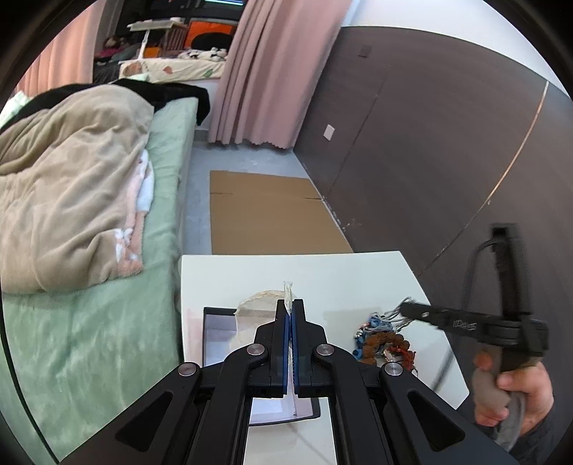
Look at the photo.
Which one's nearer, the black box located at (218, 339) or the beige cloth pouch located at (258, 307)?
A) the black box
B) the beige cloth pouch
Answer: B) the beige cloth pouch
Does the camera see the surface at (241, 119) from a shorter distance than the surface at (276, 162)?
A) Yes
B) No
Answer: A) Yes
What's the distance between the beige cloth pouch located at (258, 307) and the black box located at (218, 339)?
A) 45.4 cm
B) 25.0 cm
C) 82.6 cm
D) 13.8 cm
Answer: D) 13.8 cm
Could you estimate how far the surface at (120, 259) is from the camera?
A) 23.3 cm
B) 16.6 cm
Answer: A) 23.3 cm
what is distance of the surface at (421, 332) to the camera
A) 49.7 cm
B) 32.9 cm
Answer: B) 32.9 cm
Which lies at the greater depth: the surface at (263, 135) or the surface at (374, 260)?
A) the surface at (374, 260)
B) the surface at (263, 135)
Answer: B) the surface at (263, 135)
